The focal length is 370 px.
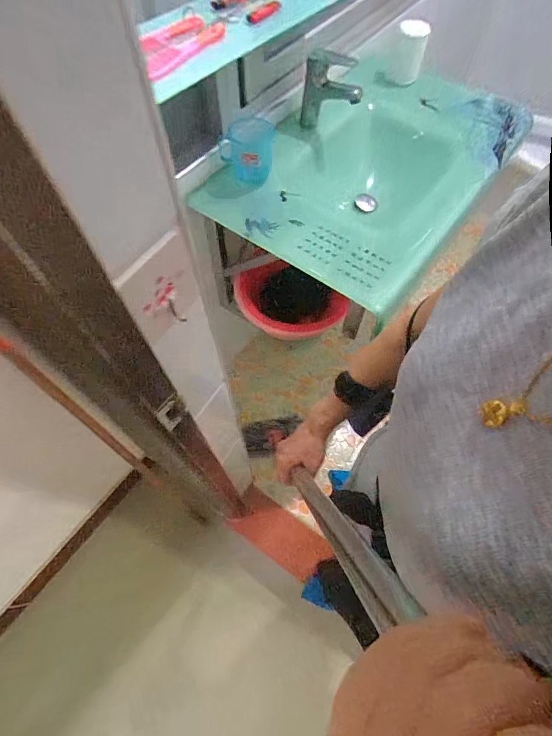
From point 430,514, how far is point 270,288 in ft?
2.822

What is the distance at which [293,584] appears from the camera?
1.273 m

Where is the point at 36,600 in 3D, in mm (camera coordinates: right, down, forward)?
(-853, 829, 1331)

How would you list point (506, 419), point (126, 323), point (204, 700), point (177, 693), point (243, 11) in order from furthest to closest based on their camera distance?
point (177, 693)
point (204, 700)
point (243, 11)
point (126, 323)
point (506, 419)

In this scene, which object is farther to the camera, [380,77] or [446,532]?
[380,77]

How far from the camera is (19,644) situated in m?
1.270

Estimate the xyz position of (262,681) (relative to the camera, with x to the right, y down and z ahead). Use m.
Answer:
(-0.040, 0.974, 1.162)

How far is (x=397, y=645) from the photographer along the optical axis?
12.5 centimetres

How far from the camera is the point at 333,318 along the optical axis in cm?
101.1

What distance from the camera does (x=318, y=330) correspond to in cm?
101.9

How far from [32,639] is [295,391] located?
1.267m

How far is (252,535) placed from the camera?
1237 mm

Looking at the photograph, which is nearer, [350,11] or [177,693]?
[350,11]

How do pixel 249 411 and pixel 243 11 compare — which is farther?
pixel 249 411

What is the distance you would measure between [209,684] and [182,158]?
1540mm

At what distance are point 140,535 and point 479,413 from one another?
4.921 ft

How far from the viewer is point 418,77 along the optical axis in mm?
1071

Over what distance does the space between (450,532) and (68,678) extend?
1.630m

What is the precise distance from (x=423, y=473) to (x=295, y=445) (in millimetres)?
339

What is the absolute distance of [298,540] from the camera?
48.91 inches

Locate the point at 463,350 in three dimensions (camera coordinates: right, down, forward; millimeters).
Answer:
(130, -12, 260)

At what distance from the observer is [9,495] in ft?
3.267

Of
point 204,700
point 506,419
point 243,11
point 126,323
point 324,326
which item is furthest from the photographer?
point 204,700
